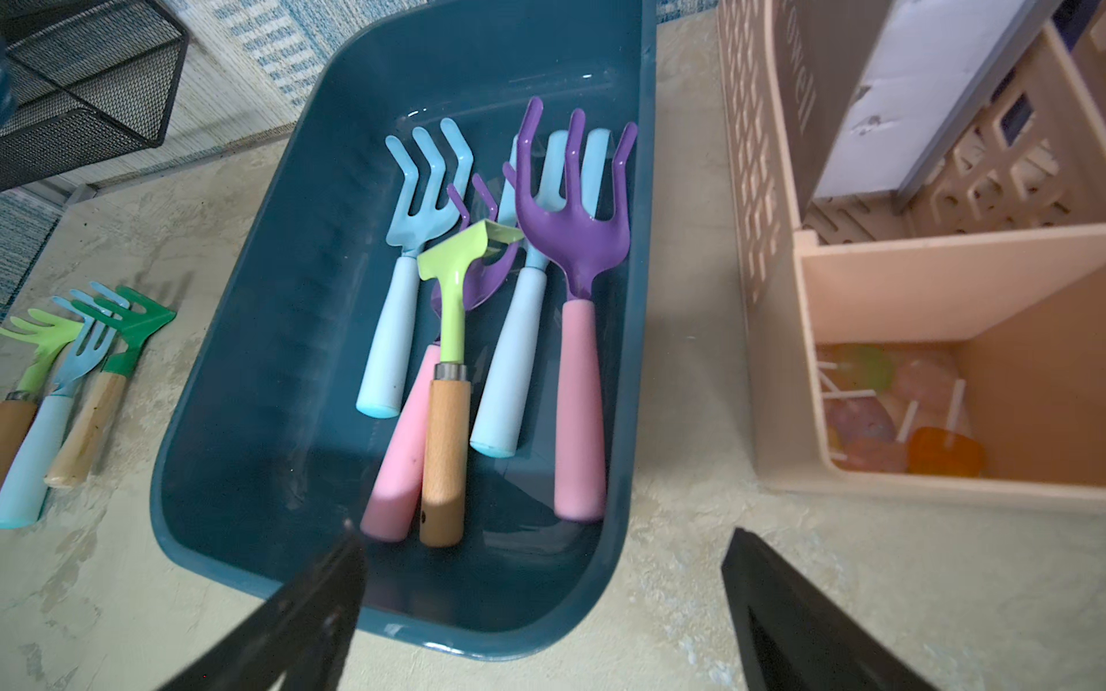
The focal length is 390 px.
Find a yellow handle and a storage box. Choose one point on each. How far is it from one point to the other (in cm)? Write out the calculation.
Yellow handle: pixel (451, 394), depth ≈ 21.2 cm
Storage box: pixel (935, 274), depth ≈ 12.4 cm
Gap across the image ≈ 18.3 cm
Depth gap = 21.2 - 12.4 = 8.8 cm
Straight-line distance = sqrt(gap across the image^2 + depth gap^2) = sqrt(18.3^2 + 8.8^2) = 20.3 cm
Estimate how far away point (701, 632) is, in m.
0.174
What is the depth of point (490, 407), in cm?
20.8
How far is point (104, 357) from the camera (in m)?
0.376
